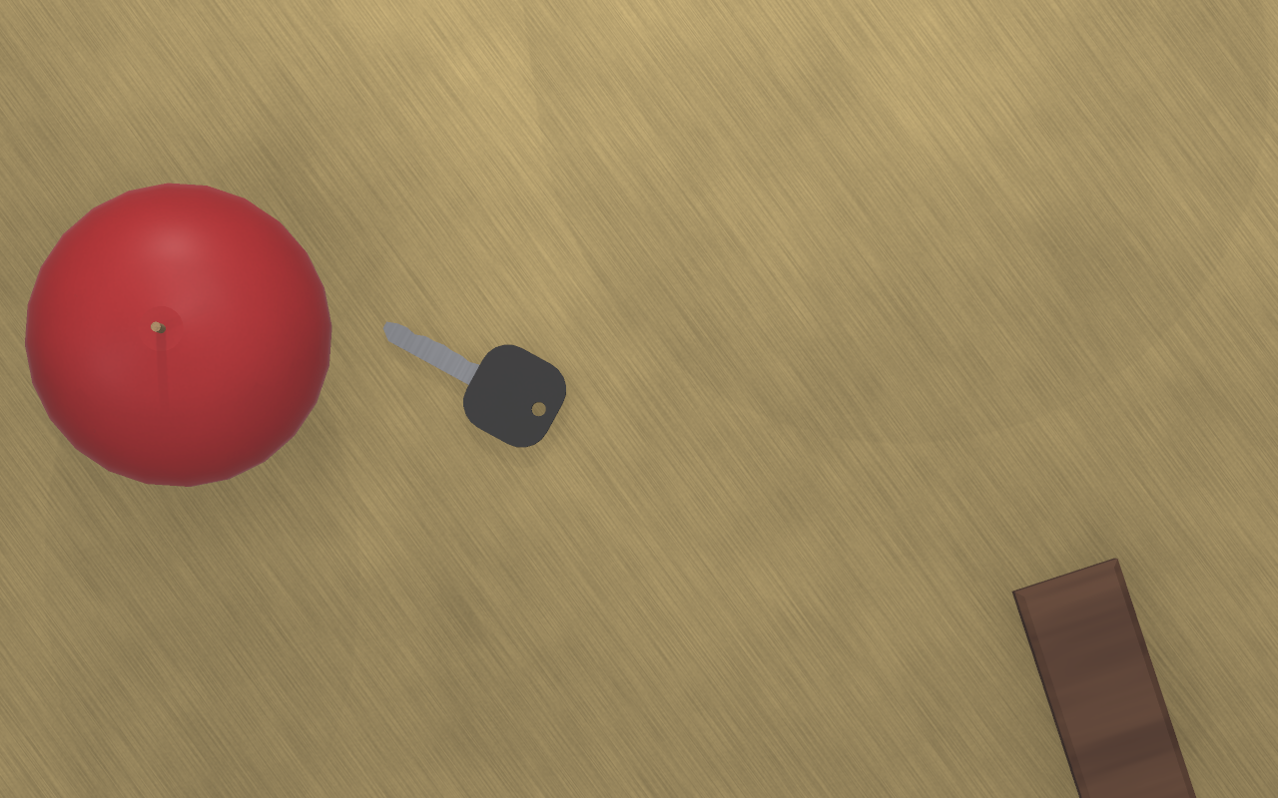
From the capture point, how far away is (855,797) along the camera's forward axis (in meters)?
1.029

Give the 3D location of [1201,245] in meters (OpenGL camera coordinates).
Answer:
(0.157, 0.043, -1.033)

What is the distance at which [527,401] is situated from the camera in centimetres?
102.9

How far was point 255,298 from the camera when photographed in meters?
0.964

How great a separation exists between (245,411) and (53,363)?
0.171ft

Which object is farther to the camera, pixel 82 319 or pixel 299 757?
pixel 299 757

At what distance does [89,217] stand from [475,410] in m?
0.123

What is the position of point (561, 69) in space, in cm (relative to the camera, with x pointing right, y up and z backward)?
(-2.2, 9.2, -103.5)

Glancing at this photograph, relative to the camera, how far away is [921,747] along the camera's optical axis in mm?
1029

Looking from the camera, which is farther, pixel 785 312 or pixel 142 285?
pixel 785 312

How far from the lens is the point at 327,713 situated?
1030 mm

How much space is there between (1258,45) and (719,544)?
0.675 ft

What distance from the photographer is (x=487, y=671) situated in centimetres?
103.0

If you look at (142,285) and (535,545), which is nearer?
(142,285)

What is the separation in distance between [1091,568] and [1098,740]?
48 millimetres

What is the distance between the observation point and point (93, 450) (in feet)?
3.211

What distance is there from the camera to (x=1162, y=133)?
1.034 meters
